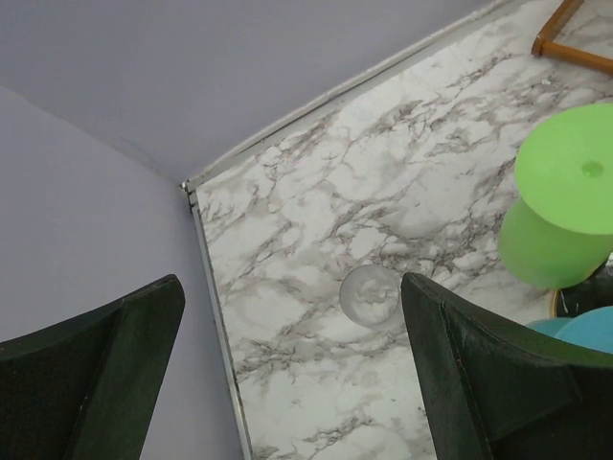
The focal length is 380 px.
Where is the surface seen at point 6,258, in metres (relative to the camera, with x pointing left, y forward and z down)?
(0.319, 0.390, 0.024)

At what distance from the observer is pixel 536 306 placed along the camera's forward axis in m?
0.452

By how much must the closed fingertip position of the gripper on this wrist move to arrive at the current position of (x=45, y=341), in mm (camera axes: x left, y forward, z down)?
(50, -68, 5)

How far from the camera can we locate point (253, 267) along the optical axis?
2.049 ft

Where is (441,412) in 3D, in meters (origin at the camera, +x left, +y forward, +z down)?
(-0.038, 0.108, 0.052)

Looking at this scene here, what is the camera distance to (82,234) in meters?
0.495

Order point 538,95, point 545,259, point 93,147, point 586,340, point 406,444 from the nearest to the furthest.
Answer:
point 586,340 → point 545,259 → point 406,444 → point 538,95 → point 93,147

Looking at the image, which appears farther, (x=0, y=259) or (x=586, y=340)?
(x=0, y=259)

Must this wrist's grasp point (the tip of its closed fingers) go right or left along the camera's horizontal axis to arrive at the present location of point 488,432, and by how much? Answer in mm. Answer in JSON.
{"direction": "right", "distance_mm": 46}

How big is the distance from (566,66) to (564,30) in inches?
2.45

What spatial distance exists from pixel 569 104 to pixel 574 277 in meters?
0.321

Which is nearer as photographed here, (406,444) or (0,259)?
(0,259)

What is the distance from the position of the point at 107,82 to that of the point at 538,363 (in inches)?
24.55

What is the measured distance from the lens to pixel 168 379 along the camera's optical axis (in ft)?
1.691

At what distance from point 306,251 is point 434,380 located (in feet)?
1.588

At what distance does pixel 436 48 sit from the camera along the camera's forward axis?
0.618 m

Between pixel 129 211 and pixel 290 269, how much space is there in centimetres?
27.6

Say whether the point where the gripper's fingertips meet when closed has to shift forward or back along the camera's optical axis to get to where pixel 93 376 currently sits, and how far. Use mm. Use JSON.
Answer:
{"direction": "back", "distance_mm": 62}

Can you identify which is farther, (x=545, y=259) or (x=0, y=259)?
(x=0, y=259)

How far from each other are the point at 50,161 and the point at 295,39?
389 millimetres

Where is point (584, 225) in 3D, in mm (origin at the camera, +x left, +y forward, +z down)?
(-142, 192, -5)

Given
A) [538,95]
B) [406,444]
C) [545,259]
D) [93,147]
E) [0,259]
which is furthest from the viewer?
[93,147]

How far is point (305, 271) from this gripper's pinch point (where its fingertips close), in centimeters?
43.9

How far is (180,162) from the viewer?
2.368ft

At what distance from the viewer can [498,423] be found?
2.99 inches

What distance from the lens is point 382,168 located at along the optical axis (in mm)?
588

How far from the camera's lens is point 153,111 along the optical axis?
60.4 cm
